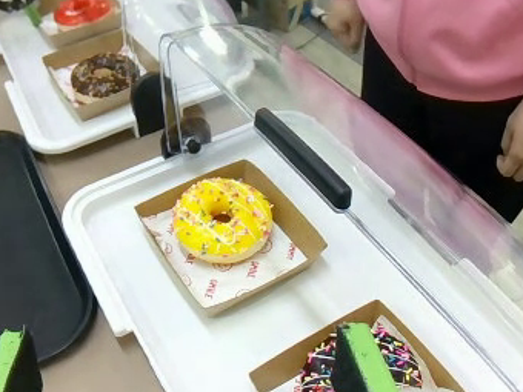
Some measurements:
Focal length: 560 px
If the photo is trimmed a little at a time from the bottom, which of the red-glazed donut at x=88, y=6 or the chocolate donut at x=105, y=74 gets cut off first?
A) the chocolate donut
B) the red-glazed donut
A

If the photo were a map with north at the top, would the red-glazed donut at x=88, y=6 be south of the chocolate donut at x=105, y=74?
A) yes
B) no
B

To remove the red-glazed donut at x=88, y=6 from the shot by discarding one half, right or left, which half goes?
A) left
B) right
A

